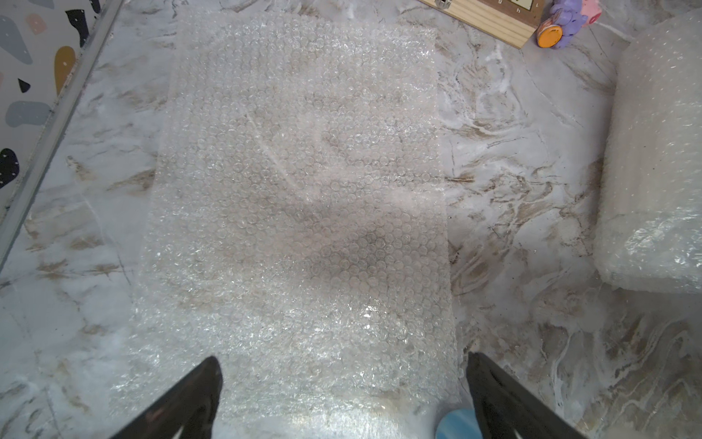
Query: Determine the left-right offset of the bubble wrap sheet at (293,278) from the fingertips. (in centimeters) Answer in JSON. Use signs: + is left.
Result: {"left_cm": 5.3}
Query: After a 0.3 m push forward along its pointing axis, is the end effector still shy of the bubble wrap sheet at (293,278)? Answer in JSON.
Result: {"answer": false}
